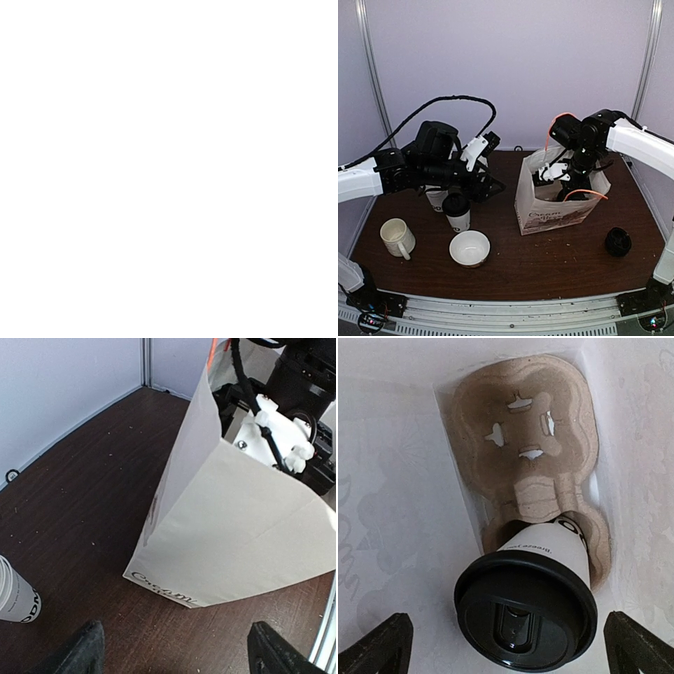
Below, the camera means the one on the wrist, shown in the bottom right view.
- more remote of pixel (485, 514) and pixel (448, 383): pixel (485, 514)
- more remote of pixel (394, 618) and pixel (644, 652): pixel (394, 618)
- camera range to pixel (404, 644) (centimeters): 8.8
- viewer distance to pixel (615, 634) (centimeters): 8.5
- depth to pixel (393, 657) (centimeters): 7.8
